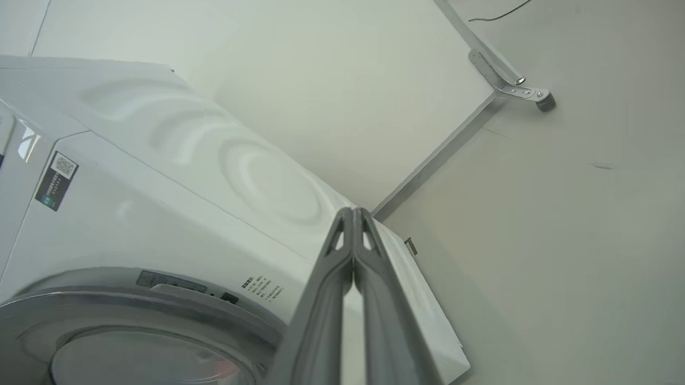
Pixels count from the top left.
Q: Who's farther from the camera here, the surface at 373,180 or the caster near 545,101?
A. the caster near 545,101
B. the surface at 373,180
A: B
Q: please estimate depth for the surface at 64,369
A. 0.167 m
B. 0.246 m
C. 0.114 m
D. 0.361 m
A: D
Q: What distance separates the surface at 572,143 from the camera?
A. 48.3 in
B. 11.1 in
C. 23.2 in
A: C
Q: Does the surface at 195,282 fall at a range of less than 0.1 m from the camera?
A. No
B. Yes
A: A
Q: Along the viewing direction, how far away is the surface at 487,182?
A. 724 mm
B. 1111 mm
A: A
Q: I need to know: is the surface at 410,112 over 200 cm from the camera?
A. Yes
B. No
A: B
